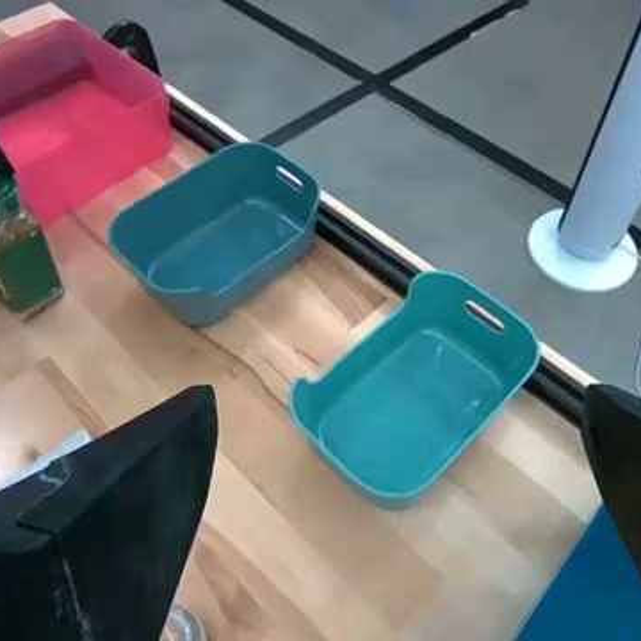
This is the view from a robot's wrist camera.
Question: Does a leftward nudge carry the green-lidded jar toward the centre or away from the centre of the image?
Answer: away from the centre

Question: Could the gripper sweep through the whole right half of the photo and hit the green-lidded jar?
Answer: no

